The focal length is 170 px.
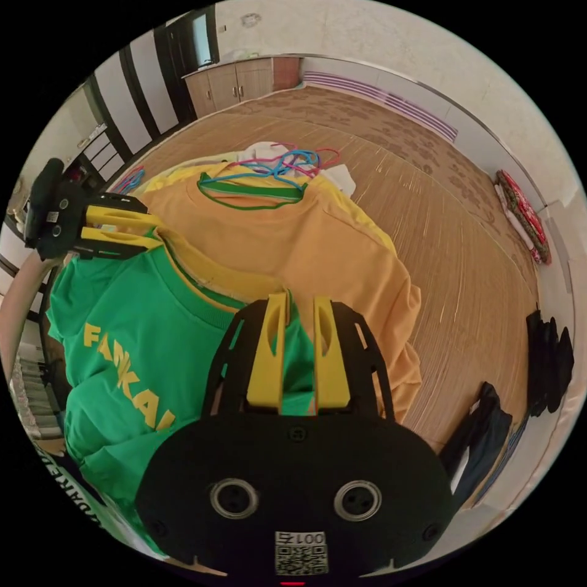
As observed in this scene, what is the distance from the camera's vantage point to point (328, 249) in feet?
0.795

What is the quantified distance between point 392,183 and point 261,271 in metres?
0.478

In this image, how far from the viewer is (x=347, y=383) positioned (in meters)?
0.063

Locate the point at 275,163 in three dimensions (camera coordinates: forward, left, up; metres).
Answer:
(0.326, 0.042, 0.294)

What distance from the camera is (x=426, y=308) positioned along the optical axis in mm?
297

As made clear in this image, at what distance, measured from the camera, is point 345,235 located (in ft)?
0.822

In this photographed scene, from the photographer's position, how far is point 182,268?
237mm

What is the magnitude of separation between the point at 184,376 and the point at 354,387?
213 mm

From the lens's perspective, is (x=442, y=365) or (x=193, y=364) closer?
(x=193, y=364)

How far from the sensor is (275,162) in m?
0.327

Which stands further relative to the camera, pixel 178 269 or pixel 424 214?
pixel 424 214

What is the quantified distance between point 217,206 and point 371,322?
320 millimetres

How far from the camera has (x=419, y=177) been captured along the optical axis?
1.426ft

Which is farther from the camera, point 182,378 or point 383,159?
point 383,159

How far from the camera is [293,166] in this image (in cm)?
31.9

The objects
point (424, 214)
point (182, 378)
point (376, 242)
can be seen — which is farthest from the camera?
point (424, 214)

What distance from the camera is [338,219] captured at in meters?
0.259

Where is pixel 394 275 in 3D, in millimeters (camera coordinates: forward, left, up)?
(224, -147, 26)

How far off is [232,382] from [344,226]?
0.262 meters

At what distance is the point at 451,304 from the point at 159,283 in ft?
1.900

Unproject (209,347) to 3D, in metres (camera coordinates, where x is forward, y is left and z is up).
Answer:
(0.192, 0.104, -0.067)

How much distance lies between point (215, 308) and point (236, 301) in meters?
0.030

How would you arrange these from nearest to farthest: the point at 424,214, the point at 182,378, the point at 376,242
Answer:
the point at 182,378 < the point at 376,242 < the point at 424,214
